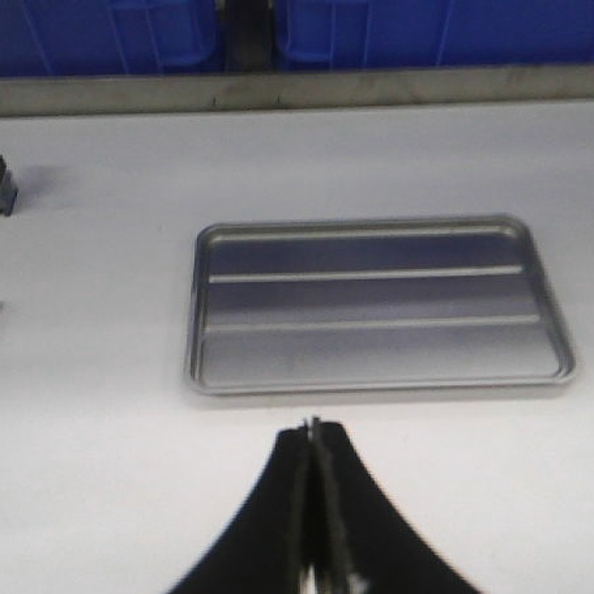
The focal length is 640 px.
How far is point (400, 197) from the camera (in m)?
0.497
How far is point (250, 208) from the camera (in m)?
0.491
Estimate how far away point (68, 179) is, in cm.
51.5
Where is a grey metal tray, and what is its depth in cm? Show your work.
Pixel: (415, 303)
Opposite edges: (192, 310), (552, 300)
Size in the image = sqrt((552 - 192)**2 + (310 - 300)**2) = 360 px
True size ~ 23.6 cm
Distance = focal length * true size / size in the image = 640 * 23.6 / 360 = 42.0 cm
